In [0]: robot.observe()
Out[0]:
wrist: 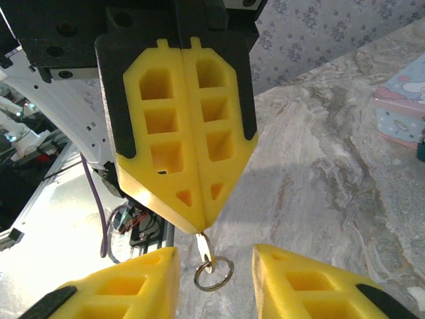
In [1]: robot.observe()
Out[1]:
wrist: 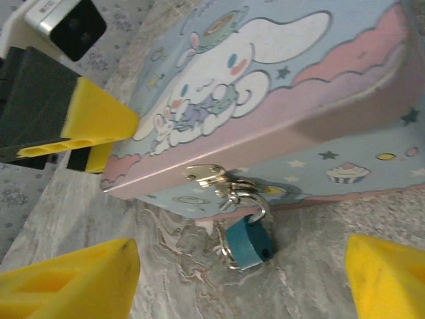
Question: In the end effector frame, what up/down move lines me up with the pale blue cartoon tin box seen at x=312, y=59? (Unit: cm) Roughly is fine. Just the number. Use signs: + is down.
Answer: -6

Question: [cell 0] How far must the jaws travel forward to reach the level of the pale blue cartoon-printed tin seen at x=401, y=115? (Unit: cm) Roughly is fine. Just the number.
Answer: 26

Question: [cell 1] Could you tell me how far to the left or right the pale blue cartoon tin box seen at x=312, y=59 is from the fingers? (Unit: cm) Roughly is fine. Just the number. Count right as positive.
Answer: 2

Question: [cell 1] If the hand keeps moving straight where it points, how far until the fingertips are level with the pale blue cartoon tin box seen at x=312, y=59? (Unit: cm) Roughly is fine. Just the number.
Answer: 3

